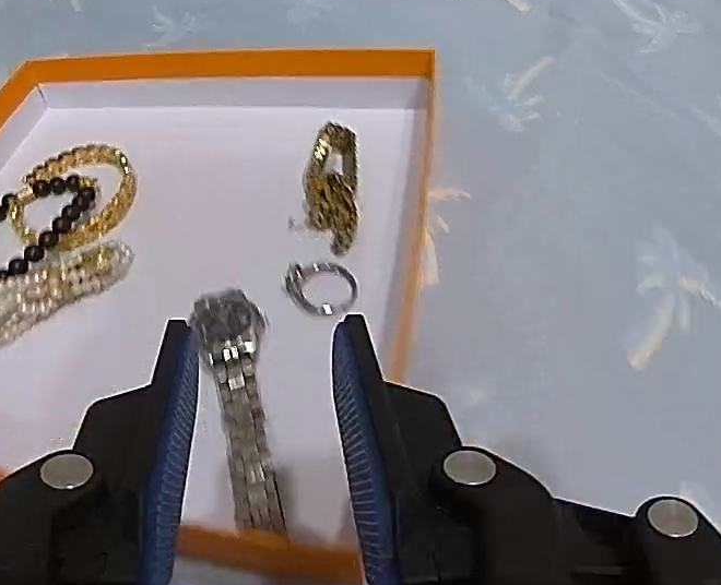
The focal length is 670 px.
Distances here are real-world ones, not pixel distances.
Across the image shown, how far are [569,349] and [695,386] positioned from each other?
0.044 m

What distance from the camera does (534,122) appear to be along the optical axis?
27.6 centimetres

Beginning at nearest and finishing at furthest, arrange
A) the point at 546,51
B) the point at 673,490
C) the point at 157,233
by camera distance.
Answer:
the point at 673,490 → the point at 157,233 → the point at 546,51

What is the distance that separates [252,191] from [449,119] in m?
0.090

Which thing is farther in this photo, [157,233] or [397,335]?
[157,233]

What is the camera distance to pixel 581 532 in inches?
3.20

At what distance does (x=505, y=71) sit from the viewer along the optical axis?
298mm

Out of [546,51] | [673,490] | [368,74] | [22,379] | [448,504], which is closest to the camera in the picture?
[448,504]

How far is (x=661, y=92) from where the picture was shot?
0.279m

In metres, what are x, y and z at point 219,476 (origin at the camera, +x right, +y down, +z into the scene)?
(-0.040, 0.055, 0.193)

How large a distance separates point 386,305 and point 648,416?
0.308 ft

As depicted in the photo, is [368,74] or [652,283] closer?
[652,283]

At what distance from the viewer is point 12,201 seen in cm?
26.5

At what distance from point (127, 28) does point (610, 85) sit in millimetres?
267

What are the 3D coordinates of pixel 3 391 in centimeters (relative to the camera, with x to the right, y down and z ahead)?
(-12.3, 3.9, 21.3)

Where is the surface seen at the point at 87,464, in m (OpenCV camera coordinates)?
(-0.033, 0.023, 0.079)

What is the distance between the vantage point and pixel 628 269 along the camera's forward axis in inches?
8.98

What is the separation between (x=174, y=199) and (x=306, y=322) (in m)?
0.087

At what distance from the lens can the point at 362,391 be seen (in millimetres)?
103

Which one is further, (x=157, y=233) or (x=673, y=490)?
(x=157, y=233)

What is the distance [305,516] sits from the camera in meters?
0.184

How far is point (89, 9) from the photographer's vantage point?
1.200 ft

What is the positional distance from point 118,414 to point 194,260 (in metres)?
0.158
